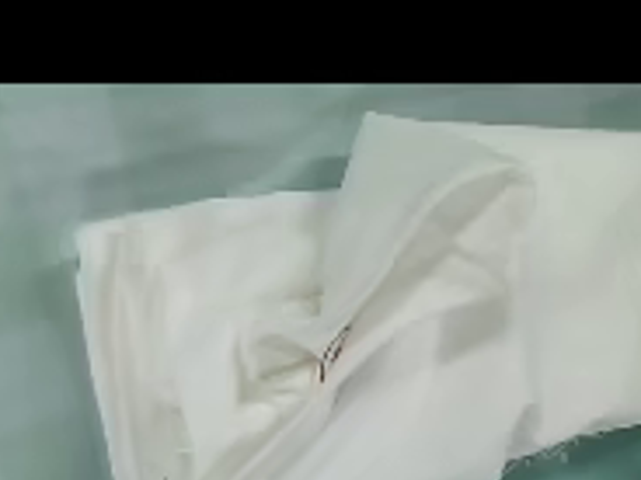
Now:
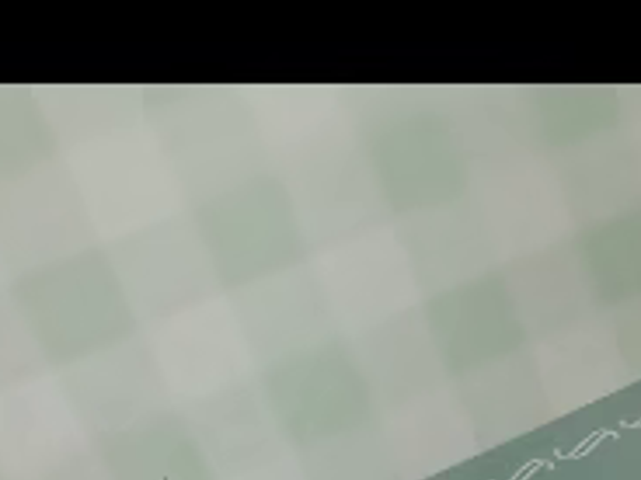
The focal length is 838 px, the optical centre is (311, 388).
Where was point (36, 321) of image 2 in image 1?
out of view
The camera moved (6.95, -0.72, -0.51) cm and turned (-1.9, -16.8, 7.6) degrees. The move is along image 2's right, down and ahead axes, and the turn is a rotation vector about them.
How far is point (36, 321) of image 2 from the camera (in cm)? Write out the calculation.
Same point in image 1: out of view, so can't triangulate
Depth ≈ 34.9 cm
